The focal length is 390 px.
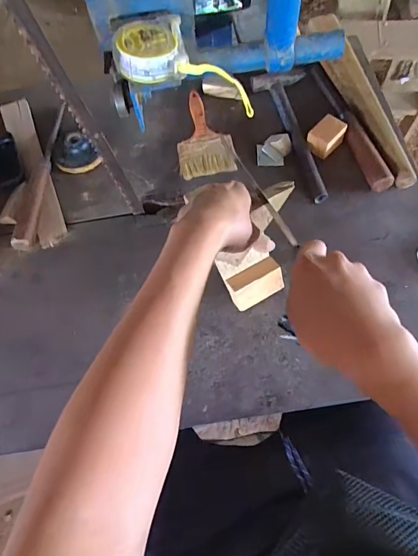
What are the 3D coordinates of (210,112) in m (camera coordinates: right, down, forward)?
(0.002, -0.284, 0.667)

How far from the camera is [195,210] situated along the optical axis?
1.192ft

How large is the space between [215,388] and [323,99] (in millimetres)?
514

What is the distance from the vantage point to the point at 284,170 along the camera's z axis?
0.613 meters

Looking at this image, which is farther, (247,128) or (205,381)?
(247,128)

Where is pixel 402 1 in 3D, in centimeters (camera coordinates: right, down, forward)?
(63.4, -90.6, 127.3)

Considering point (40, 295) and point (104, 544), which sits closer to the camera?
point (104, 544)

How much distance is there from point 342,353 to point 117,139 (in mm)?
546

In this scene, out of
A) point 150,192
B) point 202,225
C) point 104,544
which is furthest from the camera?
point 150,192

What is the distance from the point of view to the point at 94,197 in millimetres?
622

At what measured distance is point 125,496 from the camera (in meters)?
0.220

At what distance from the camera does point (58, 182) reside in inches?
24.97

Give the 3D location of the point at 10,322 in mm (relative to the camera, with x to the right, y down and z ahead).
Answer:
(-279, 63, 546)

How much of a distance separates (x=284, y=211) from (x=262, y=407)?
0.956ft

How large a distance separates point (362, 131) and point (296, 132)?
10.1 cm

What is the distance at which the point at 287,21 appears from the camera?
1.194ft

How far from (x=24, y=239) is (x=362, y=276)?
0.470 metres

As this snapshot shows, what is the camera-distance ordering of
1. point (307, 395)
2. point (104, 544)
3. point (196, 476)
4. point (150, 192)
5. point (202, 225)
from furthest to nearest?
point (150, 192)
point (196, 476)
point (307, 395)
point (202, 225)
point (104, 544)

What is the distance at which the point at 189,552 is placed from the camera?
18.13 inches

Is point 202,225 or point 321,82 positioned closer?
point 202,225

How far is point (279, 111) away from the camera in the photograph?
65.3 cm

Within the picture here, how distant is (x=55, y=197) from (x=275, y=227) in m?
0.352

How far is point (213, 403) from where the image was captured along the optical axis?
0.486 meters
